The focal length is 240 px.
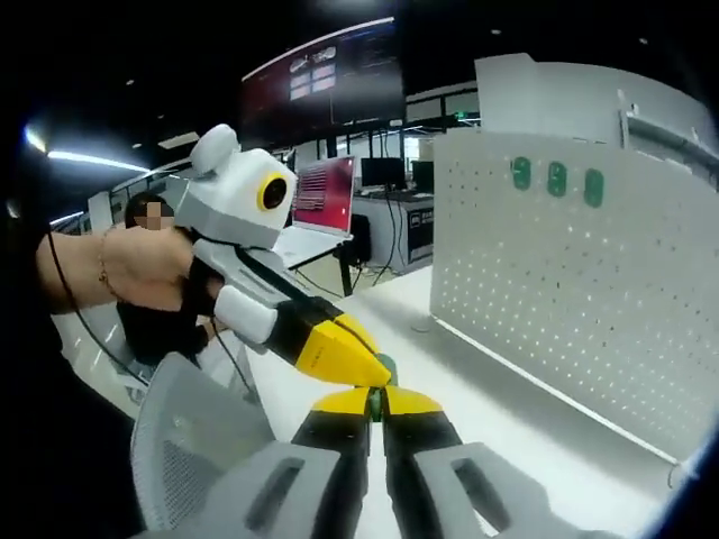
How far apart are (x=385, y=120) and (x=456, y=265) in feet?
1.258

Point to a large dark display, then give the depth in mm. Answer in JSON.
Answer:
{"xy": [326, 79], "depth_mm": 476}

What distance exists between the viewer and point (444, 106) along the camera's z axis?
309.4cm

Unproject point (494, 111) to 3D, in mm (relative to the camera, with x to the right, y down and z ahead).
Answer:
(1378, -1877, 1973)

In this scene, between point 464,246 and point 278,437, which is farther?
point 464,246

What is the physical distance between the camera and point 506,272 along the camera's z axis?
0.323 meters

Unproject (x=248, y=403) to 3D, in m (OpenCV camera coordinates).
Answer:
(-0.206, 0.210, 0.310)

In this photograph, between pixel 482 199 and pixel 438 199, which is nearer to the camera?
pixel 482 199

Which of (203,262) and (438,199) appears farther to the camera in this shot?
(438,199)

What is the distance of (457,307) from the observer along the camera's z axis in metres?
0.433

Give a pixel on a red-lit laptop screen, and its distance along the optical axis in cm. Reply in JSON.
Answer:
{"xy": [326, 185], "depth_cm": 71.7}

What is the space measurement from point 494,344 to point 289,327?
380 millimetres

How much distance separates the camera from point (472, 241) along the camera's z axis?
1.195 ft

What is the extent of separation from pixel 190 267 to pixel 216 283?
0.027 metres

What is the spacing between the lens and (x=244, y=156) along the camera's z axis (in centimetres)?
12.1

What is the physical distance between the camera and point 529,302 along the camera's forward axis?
0.299 metres

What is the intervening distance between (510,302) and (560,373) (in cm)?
15.0

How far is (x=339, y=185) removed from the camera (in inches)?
26.33

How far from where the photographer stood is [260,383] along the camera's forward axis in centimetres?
35.1
